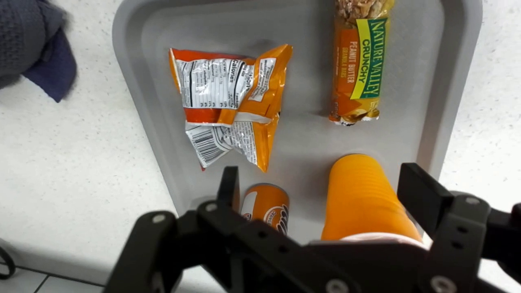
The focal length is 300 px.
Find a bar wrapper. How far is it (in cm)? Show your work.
Position in the image: (360, 17)
Endpoints: (334, 60), (383, 63)
Apparent span = √((383 − 334)² + (63 − 60)²) = 49 px
True span ≈ 3.9 cm
Depth = focal length × true span ÷ apparent span = 300 × 3.9 ÷ 49 = 23.9 cm
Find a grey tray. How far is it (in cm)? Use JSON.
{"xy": [239, 27], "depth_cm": 26.1}
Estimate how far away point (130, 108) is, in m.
0.327
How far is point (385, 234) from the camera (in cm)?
20.7
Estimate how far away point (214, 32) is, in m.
0.267
